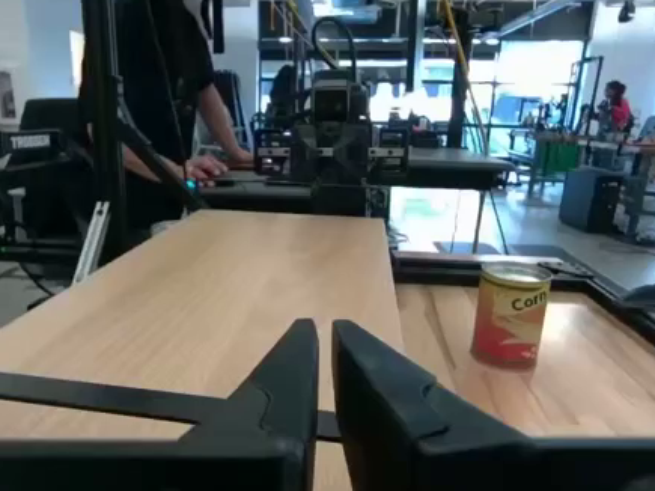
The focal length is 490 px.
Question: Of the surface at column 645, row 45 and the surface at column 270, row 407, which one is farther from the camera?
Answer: The more distant is the surface at column 645, row 45.

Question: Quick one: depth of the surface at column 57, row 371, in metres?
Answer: Approximately 0.19m.

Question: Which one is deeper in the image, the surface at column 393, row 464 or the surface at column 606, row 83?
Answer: The surface at column 606, row 83 lies farther out.

